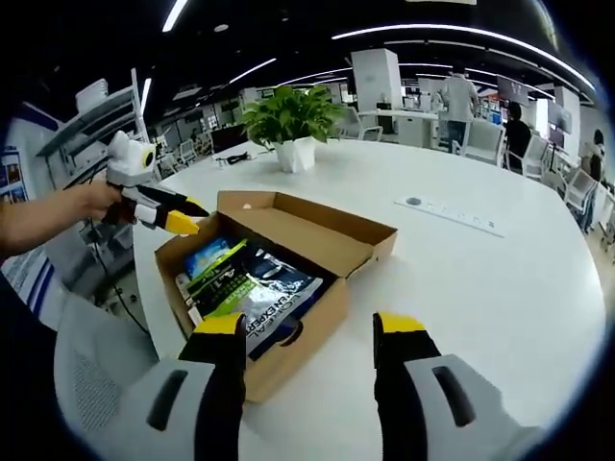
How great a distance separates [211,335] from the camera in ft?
0.253

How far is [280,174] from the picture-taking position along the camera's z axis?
75.9cm

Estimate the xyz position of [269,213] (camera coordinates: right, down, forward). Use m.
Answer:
(-0.082, -0.028, 0.419)

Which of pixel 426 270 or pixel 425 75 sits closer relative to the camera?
pixel 426 270

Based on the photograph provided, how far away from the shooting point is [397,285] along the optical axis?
0.899ft

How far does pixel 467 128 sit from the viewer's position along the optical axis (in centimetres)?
129.9

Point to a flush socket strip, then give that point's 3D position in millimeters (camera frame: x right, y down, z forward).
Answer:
[447,213], at (322, -32, 391)

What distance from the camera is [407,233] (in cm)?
36.4

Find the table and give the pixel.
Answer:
(499, 288)

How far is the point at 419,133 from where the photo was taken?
8.130 ft

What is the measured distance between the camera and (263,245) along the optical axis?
27.8 centimetres

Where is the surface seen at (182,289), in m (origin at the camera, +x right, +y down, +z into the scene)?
(-0.215, 0.106, 0.285)

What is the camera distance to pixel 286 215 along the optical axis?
43.2cm

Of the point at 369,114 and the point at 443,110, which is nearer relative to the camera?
the point at 443,110

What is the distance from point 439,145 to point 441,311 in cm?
298.3

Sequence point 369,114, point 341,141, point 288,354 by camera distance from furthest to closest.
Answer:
1. point 369,114
2. point 341,141
3. point 288,354

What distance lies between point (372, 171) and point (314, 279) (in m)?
0.542

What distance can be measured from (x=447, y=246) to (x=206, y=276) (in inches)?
16.10

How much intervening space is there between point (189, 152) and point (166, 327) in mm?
5859

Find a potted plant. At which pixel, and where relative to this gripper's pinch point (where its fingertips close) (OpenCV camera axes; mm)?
(289, 117), offset (-69, -393, 431)
